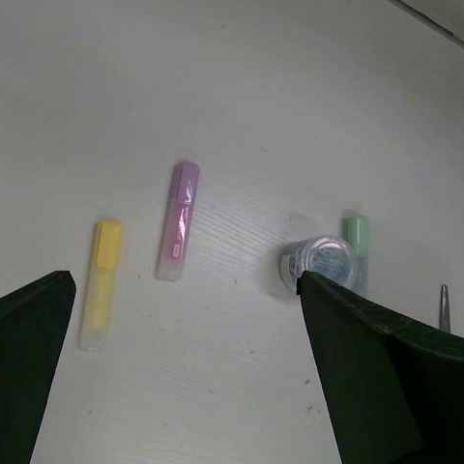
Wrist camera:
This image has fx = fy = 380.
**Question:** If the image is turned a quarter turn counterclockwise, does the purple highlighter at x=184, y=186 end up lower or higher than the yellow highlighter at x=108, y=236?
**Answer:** Higher.

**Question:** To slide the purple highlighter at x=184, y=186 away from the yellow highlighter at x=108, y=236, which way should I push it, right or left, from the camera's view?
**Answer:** Right.

